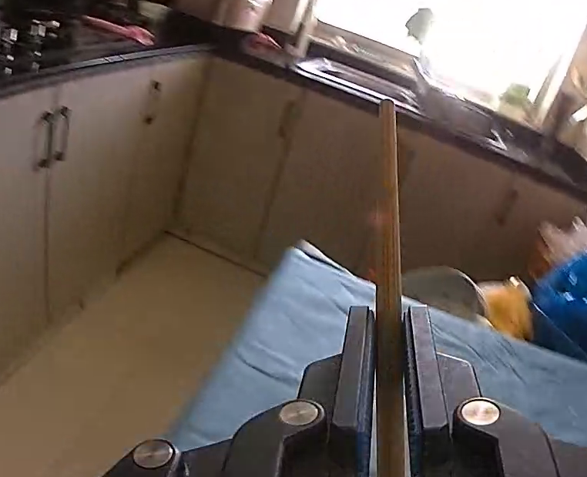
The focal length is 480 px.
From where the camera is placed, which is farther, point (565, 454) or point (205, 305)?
point (205, 305)

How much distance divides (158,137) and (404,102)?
0.835m

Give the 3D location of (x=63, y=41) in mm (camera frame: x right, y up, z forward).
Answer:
(-585, 451, 990)

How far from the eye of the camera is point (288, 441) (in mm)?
79

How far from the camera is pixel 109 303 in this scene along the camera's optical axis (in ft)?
4.742

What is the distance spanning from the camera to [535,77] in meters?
1.795

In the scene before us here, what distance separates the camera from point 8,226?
0.906 m

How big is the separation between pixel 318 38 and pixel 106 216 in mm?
1257

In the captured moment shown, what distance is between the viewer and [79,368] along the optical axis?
1.192m

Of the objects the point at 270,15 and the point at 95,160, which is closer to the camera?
the point at 95,160

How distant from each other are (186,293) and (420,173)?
0.893 m

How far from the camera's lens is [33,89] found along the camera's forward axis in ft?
2.644

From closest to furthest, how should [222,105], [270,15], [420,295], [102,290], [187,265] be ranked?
[420,295], [102,290], [222,105], [187,265], [270,15]

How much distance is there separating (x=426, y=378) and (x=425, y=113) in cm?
156.6

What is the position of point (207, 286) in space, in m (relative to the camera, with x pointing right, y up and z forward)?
(-0.310, -0.171, 1.674)

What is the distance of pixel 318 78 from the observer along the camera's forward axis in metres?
1.480

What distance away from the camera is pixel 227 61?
1527 mm
